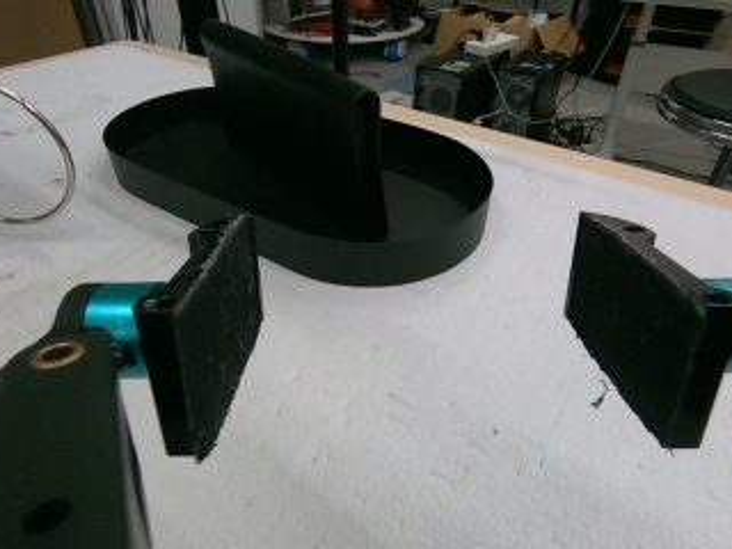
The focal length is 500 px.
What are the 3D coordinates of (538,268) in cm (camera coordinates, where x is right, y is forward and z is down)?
(9.9, 28.1, -0.3)

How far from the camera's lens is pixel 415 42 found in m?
3.172

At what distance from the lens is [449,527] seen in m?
0.169

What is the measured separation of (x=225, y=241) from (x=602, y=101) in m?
2.550

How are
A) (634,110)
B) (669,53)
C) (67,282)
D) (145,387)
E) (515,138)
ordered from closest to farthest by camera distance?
(145,387) → (67,282) → (515,138) → (669,53) → (634,110)

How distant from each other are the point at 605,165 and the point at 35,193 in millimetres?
430

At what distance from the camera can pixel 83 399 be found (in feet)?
0.206

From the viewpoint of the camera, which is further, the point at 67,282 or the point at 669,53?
the point at 669,53

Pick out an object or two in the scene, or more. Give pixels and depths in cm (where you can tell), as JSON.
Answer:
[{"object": "ring", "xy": [69, 161]}, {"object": "tray", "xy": [394, 257], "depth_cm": 25.7}]

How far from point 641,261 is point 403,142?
304 millimetres

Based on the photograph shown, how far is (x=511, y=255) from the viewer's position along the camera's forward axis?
0.958 feet

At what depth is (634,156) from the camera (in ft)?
6.004

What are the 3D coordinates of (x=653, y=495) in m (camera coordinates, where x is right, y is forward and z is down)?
(0.104, 0.176, 0.080)

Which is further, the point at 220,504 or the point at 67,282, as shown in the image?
the point at 67,282

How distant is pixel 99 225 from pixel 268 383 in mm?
181

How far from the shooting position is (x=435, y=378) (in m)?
0.219

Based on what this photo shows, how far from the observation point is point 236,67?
33.0 cm

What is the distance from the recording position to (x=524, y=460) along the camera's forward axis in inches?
7.38
